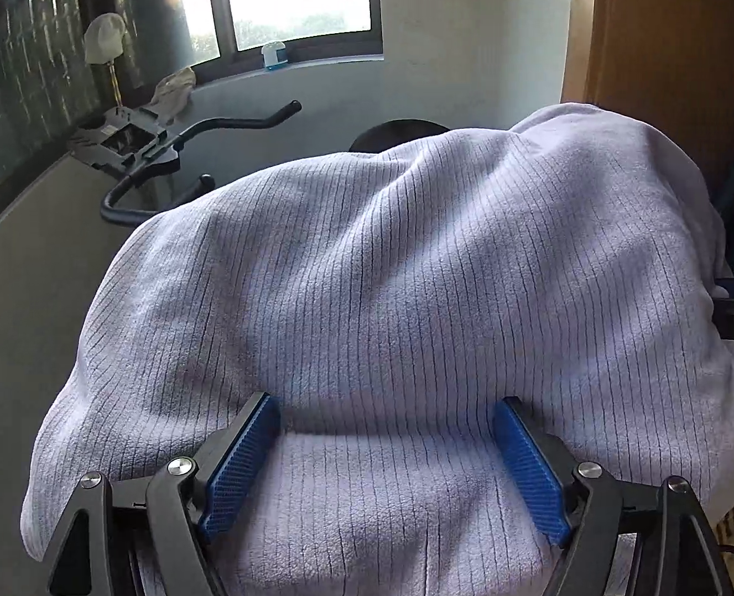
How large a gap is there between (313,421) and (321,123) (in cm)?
85.4

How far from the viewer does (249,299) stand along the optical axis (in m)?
0.114

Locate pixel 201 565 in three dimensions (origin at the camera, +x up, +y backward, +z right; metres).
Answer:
(-0.048, -0.042, -0.031)

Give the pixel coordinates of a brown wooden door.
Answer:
(660, 33)

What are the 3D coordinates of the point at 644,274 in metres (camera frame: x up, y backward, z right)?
(0.009, -0.088, 0.094)

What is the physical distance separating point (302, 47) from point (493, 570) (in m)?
1.040

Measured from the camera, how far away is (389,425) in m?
0.102

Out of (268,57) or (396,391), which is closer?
(396,391)

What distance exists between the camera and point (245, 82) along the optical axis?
726 mm

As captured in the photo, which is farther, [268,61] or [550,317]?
[268,61]

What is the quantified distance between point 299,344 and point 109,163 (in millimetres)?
719

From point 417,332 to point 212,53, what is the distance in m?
1.110

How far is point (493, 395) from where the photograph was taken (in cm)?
10.1

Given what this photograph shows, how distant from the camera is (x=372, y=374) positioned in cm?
10.1

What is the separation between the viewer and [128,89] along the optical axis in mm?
768

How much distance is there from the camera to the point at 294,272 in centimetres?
11.6

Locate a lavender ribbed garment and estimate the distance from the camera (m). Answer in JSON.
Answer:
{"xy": [384, 265], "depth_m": 0.113}

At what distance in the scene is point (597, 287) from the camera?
95mm
